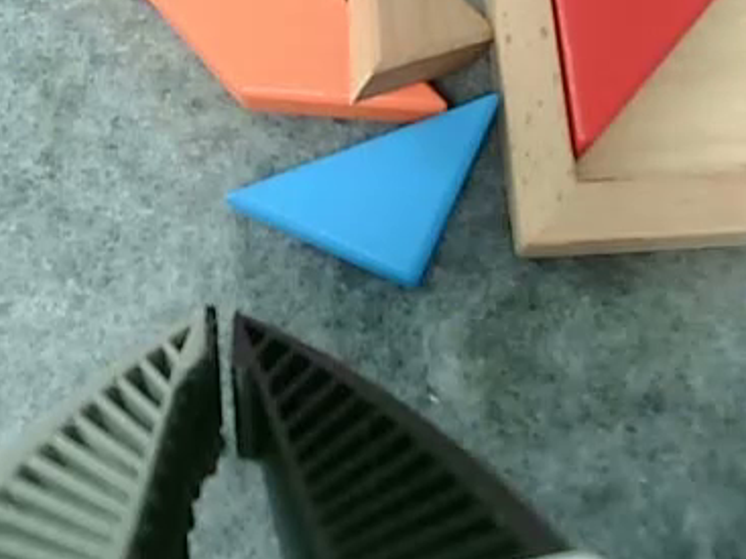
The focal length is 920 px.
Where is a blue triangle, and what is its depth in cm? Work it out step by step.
Location: (373, 204)
Edges: (361, 144), (414, 285)
Span in pixels = sqrt((414 - 361)^2 + (285 - 144)^2) = 151 px
Physical span ≈ 2.4 cm
Distance = focal length * physical span / span in pixels = 920 * 2.4 / 151 = 14.6 cm
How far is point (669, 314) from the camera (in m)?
0.148
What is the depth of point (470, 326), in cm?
15.0
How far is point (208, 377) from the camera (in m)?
0.118
